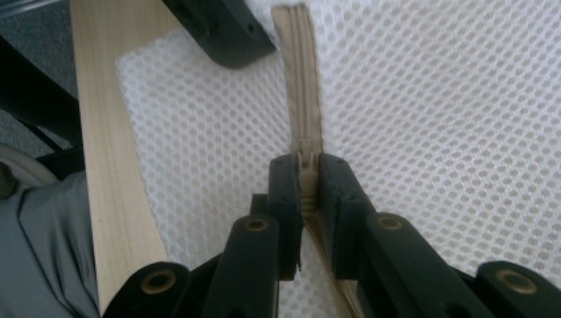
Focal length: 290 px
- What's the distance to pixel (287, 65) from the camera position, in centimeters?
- About 10.7 centimeters from the camera.
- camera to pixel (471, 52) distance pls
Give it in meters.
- Roughly 0.127 meters.
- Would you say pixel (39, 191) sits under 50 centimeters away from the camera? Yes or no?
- yes
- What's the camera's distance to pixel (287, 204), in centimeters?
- I'd estimate 7.1 centimeters.
